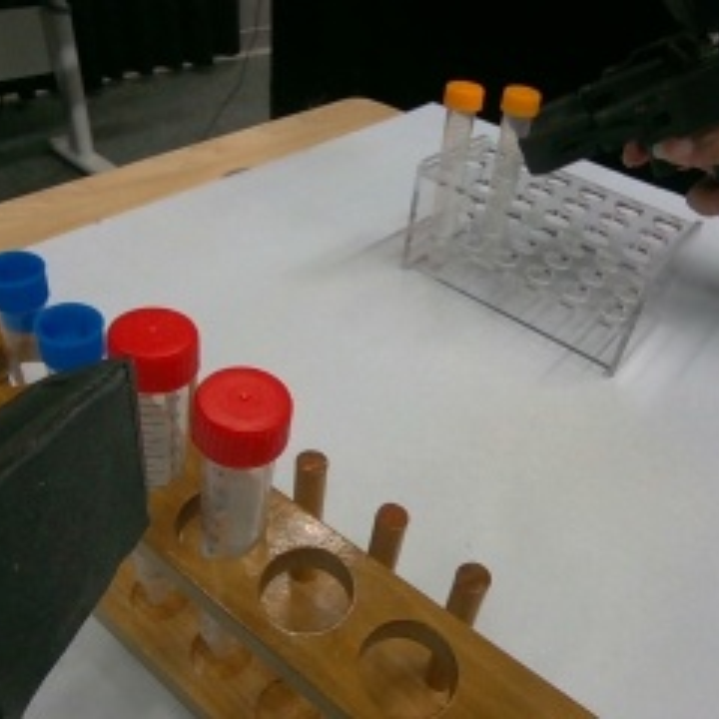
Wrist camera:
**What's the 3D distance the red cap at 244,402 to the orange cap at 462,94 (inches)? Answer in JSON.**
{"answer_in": 11}

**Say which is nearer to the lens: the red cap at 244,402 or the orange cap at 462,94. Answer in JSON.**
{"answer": "red cap"}

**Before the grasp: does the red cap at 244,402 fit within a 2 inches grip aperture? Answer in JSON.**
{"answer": true}

